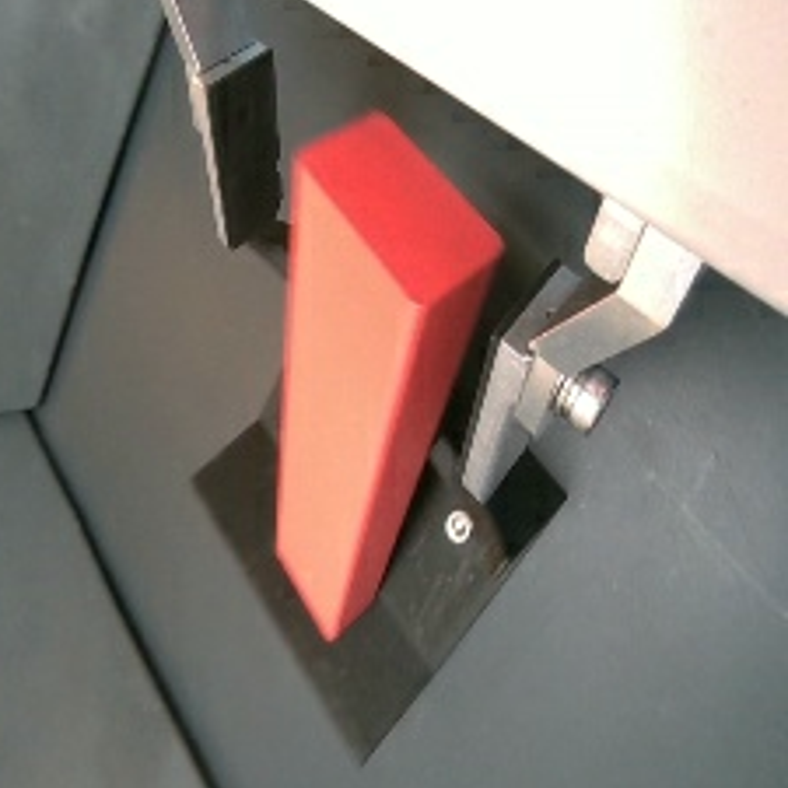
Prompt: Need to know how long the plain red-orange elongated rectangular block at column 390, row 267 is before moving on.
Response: ~12.8 cm

